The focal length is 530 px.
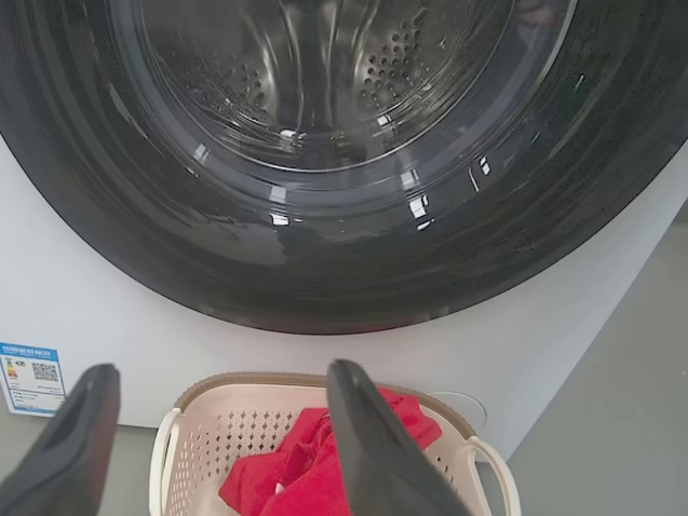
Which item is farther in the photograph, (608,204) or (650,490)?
(650,490)

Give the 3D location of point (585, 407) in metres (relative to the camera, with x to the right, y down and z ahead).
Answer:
(0.351, 0.223, 0.836)

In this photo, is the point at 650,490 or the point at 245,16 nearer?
the point at 245,16

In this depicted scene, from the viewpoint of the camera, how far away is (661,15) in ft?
1.255

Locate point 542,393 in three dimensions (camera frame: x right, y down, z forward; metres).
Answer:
(0.189, 0.132, 0.542)

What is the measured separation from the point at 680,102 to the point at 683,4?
0.060m

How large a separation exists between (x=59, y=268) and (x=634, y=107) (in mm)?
456

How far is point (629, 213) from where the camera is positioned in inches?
18.09

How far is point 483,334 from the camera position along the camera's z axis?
507 mm

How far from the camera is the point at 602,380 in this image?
0.902 meters

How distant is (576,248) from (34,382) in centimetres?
52.5

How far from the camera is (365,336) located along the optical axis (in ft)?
1.677

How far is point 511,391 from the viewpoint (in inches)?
21.40

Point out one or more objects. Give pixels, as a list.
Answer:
- washing machine door (71, 163)

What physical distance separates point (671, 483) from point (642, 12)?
0.636 m

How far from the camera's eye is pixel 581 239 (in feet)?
1.465

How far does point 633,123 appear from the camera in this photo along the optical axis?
41.2 centimetres
